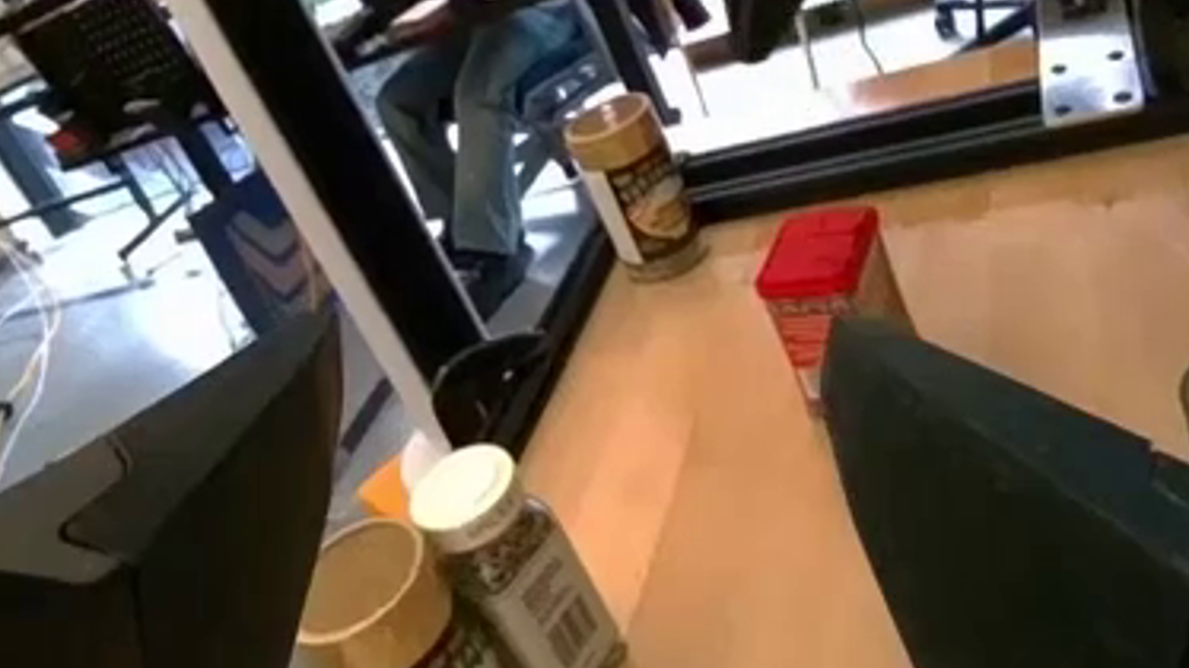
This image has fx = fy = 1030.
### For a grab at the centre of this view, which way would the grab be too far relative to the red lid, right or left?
left

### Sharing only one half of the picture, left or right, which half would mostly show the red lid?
right

